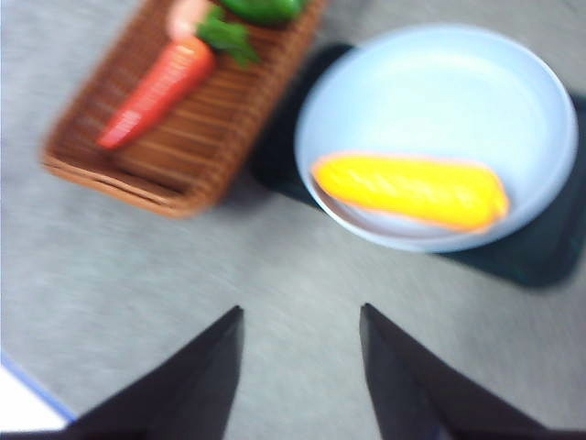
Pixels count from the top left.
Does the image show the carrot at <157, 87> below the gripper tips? No.
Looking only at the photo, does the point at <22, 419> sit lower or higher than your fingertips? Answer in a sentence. The point at <22, 419> is lower in the photo.
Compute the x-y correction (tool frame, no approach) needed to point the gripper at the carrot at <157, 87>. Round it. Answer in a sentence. I'd say 14 cm to the left and 5 cm up.
